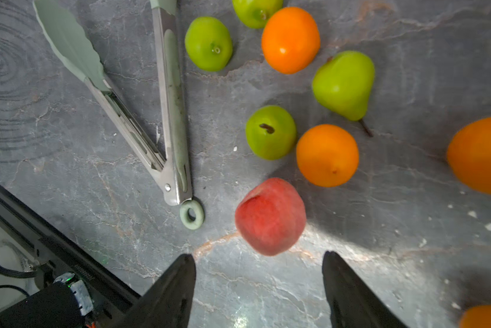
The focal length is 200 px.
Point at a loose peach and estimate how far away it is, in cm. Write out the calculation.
Pixel: (270, 215)
Edge pixels: (244, 239), (300, 196)
Span in the image = √((300 − 244)² + (239 − 196)²) = 71 px
Real span ≈ 4.0 cm
Distance from the camera = focal length × real span / span in the image = 200 × 4.0 / 71 = 11.3 cm
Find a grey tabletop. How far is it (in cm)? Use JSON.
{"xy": [411, 265], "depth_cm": 11.6}
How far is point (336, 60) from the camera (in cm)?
10.0
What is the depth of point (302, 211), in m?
0.120
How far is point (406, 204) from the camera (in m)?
0.115
